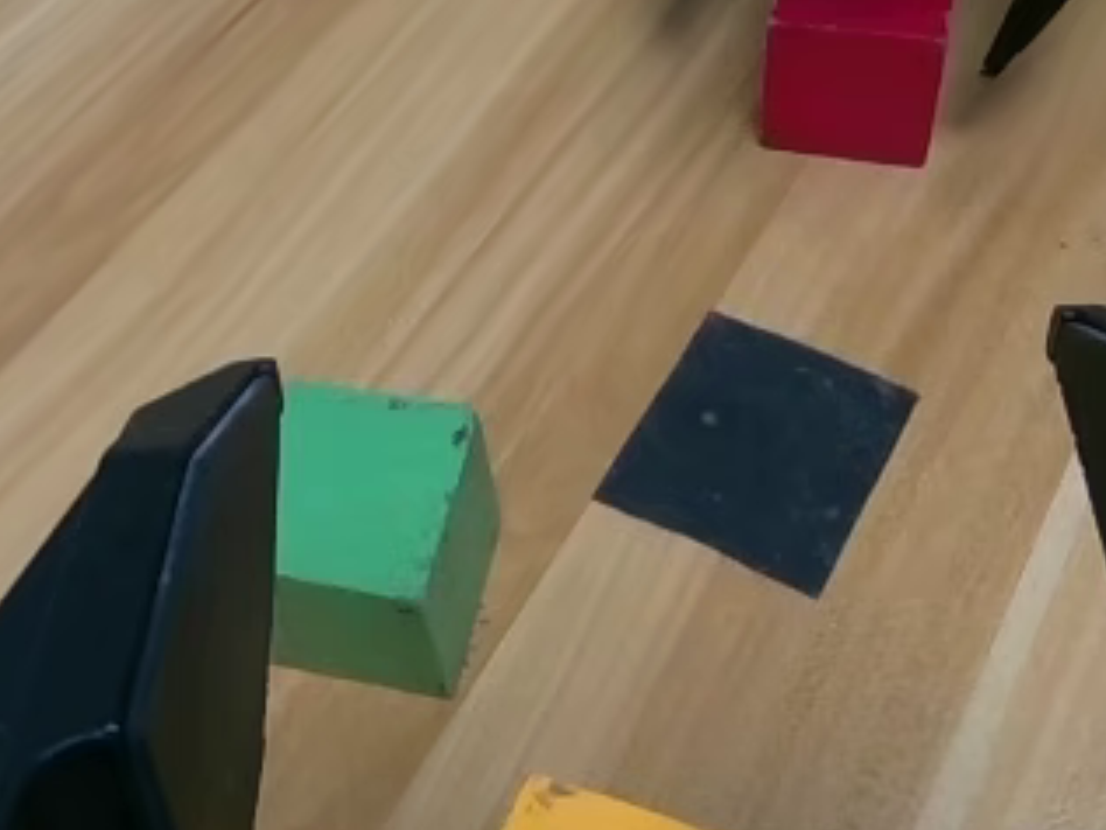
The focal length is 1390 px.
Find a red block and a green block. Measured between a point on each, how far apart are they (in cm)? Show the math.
Red block: at (862, 12), depth ≈ 31.3 cm
Green block: at (386, 527), depth ≈ 23.7 cm
Difference in the image plane ≈ 14.6 cm
Depth difference = 31.3 - 23.7 = 7.6 cm
Straight-line distance = √(difference in the image plane² + depth difference²) = √(14.6² + 7.6²) = 16.5 cm
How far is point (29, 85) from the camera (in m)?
0.38
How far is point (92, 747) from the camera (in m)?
0.07
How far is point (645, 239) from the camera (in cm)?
32.6
